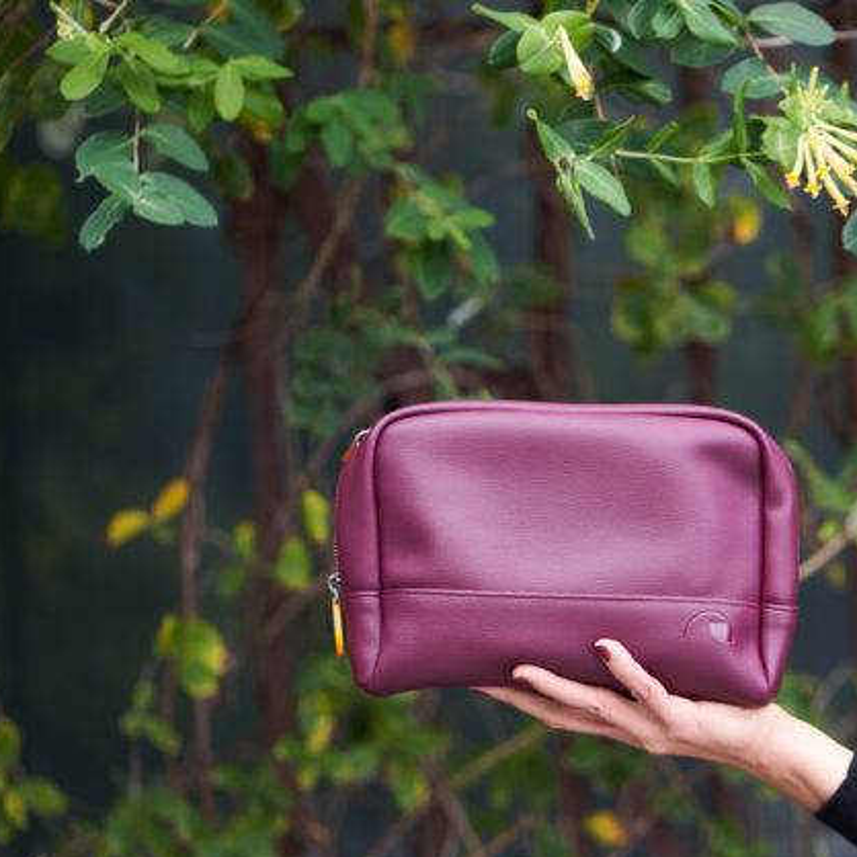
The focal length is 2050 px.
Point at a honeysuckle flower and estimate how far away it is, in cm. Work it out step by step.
Position in the image: (827, 144)
Opposite edges: (810, 70), (847, 212)
Size in the image = sqrt((847 - 810)^2 + (212 - 70)^2) = 147 px
True size ≈ 7.2 cm
Distance = focal length * true size / size in the image = 2050 * 7.2 / 147 = 100.4 cm
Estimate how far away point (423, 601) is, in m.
1.097
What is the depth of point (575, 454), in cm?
108.2
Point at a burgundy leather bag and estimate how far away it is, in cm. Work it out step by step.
Position in the image: (566, 544)
Opposite edges: (337, 540), (796, 552)
Size in the image = sqrt((796 - 337)^2 + (552 - 540)^2) = 459 px
True size ≈ 24.5 cm
Distance = focal length * true size / size in the image = 2050 * 24.5 / 459 = 109.4 cm
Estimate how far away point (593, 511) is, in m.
1.085
